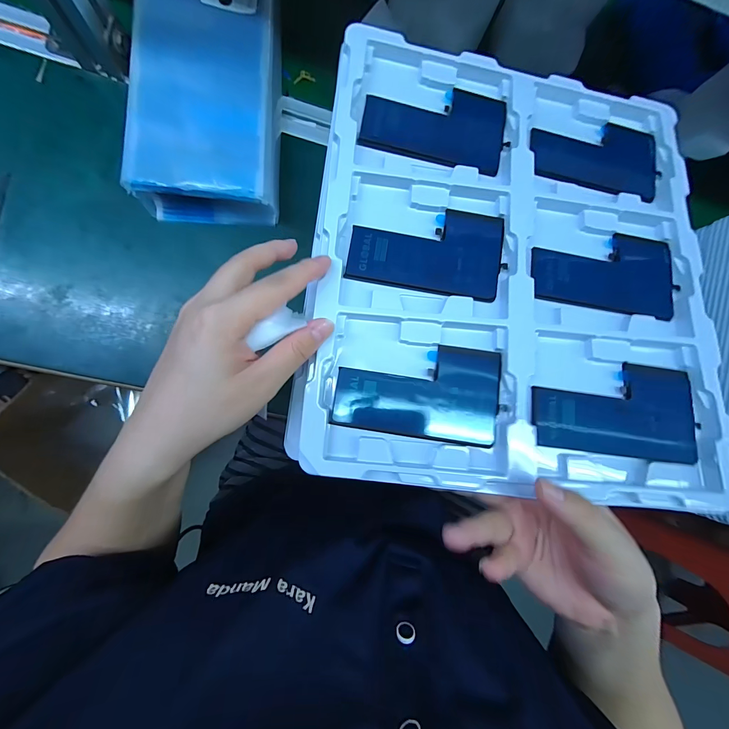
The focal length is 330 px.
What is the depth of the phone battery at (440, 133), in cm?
24.9
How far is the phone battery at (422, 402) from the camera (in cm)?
22.3
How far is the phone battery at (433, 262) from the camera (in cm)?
23.6
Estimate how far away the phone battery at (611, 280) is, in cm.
24.5
